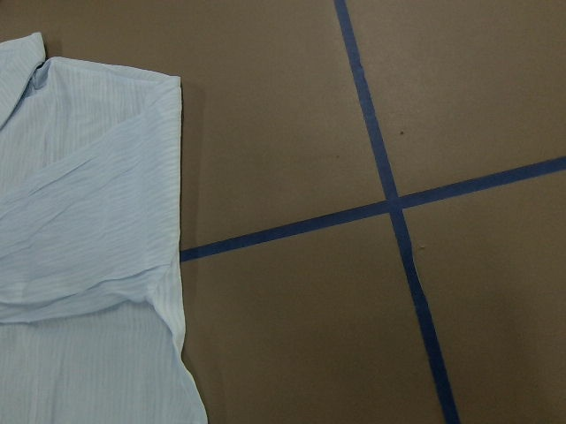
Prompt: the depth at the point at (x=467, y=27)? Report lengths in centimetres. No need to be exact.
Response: Approximately 35 centimetres.

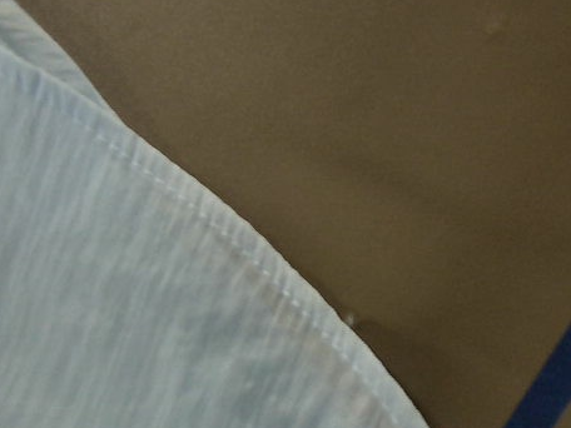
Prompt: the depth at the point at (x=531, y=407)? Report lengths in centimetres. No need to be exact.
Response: Approximately 15 centimetres.

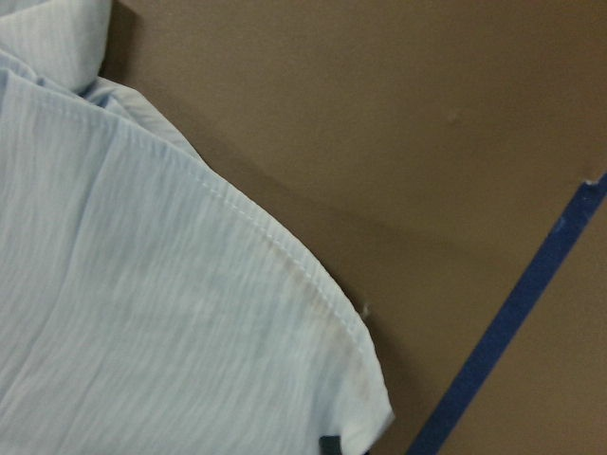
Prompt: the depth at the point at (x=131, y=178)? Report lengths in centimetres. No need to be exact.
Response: Approximately 18 centimetres.

